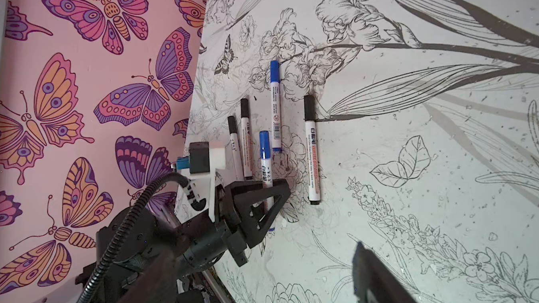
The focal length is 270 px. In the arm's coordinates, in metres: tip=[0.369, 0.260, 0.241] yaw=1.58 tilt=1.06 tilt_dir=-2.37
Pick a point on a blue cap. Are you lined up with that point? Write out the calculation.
Blue cap: at (264, 133)
Going straight down, the gripper lands at: (464, 210)
Gap right in the image ≈ -0.228 m
Gap up in the image ≈ 0.088 m
Image right, in the arm's axes = (cos(yaw), sin(yaw)) = (cos(1.58), sin(1.58)) = (-0.009, 1.000)
Image up, in the arm's axes = (-sin(yaw), cos(yaw)) = (-1.000, -0.009)
Move = gap right * image right + gap up * image up = -0.228 * (-0.009, 1.000) + 0.088 * (-1.000, -0.009) = (-0.086, -0.229) m
Goal = tip + move = (0.369, 0.260) + (-0.086, -0.229) = (0.283, 0.031) m
Distance to move = sqrt((-0.086)^2 + (-0.229)^2) = 0.245 m
Lined up (within 0.02 m)? 0.245 >= 0.02, so no
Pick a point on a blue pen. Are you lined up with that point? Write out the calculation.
Blue pen: at (275, 63)
Going straight down, the gripper lands at: (464, 210)
Gap right in the image ≈ -0.223 m
Gap up in the image ≈ 0.196 m
Image right, in the arm's axes = (cos(yaw), sin(yaw)) = (cos(1.58), sin(1.58)) = (-0.009, 1.000)
Image up, in the arm's axes = (-sin(yaw), cos(yaw)) = (-1.000, -0.009)
Move = gap right * image right + gap up * image up = -0.223 * (-0.009, 1.000) + 0.196 * (-1.000, -0.009) = (-0.194, -0.225) m
Goal = tip + move = (0.369, 0.260) + (-0.194, -0.225) = (0.175, 0.035) m
Distance to move = sqrt((-0.194)^2 + (-0.225)^2) = 0.297 m
Lined up (within 0.02 m)? 0.297 >= 0.02, so no
